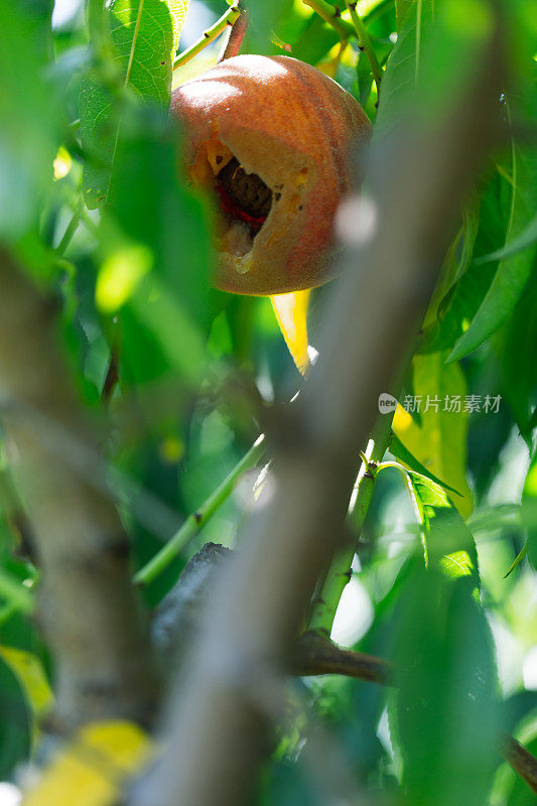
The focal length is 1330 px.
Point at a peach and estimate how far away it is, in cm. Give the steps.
Pixel: (270, 166)
Endpoints: (258, 55), (280, 293)
Apparent size = √((280 - 258)² + (293 - 55)²) = 239 px
True size ≈ 7.0 cm
Depth = focal length · true size / apparent size = 1330 · 7.0 / 239 = 39.0 cm
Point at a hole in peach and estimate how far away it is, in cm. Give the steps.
Pixel: (233, 195)
Endpoints: (211, 138), (246, 269)
Apparent size = √((246 - 211)² + (269 - 138)²) = 136 px
True size ≈ 4.1 cm
Depth = focal length · true size / apparent size = 1330 · 4.1 / 136 = 40.1 cm
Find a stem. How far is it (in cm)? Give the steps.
Pixel: (356, 522)
Endpoints: (319, 633), (388, 415)
Apparent size = √((388 - 319)² + (633 - 415)²) = 229 px
True size ≈ 6.6 cm
Depth = focal length · true size / apparent size = 1330 · 6.6 / 229 = 38.3 cm
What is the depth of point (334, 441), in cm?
22.2
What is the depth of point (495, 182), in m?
0.421
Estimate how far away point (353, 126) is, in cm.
39.9
